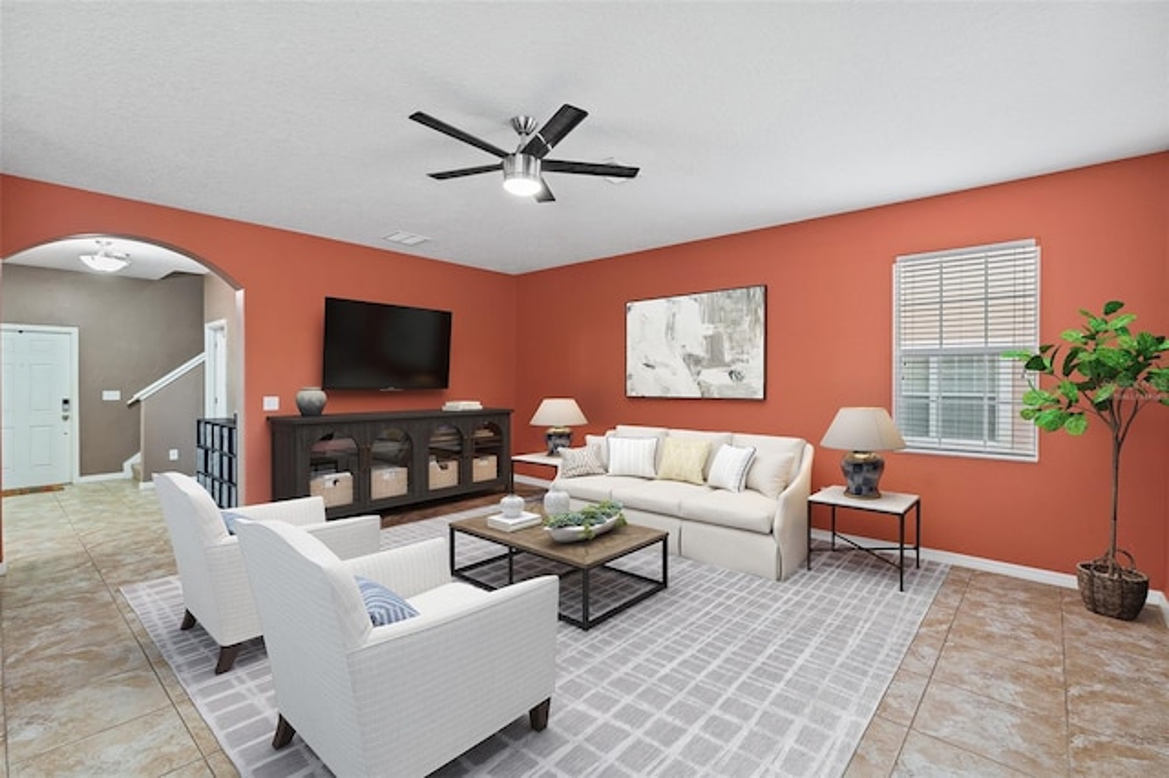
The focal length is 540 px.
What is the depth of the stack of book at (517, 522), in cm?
346.3
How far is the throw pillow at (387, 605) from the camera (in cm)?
172.2
